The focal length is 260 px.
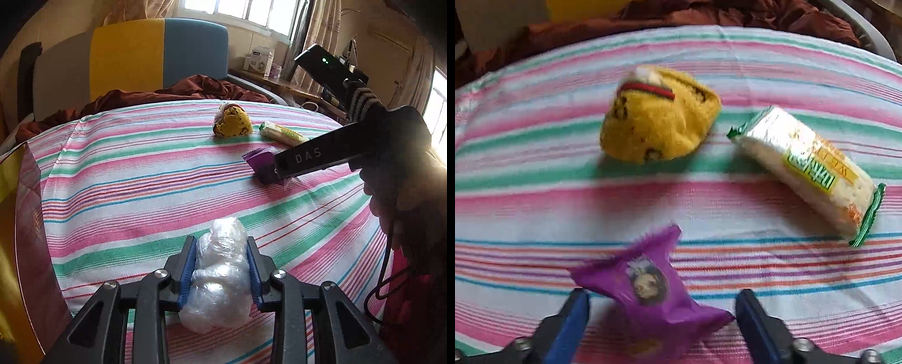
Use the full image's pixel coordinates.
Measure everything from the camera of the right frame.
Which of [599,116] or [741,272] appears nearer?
[741,272]

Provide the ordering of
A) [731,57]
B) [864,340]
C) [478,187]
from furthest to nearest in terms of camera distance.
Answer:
1. [731,57]
2. [478,187]
3. [864,340]

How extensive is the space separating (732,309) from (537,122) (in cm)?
20.6

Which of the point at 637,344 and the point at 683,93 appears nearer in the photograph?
the point at 637,344

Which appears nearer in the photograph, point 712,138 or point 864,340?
point 864,340

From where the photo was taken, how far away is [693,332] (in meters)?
0.101

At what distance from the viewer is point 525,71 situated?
0.249 metres

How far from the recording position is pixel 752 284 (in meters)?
0.123

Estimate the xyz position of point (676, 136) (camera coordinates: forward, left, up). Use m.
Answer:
(0.141, 0.001, 0.025)

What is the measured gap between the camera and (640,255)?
0.107 metres

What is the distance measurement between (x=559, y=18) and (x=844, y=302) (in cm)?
90.8

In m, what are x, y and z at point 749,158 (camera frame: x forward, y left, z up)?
(0.164, -0.047, 0.016)

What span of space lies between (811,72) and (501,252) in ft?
0.998

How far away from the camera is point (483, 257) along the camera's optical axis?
13.4 cm

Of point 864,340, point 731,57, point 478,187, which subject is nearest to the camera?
point 864,340

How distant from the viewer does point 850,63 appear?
23.5 cm

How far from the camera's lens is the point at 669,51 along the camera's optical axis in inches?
9.26

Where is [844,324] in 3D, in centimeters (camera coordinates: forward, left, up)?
(10.6, -9.6, -7.4)

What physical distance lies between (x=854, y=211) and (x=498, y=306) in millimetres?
222

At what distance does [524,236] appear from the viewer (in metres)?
0.142

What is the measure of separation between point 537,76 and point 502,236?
0.186 meters

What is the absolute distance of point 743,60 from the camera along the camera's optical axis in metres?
0.224

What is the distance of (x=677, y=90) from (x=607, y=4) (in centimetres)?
68.8
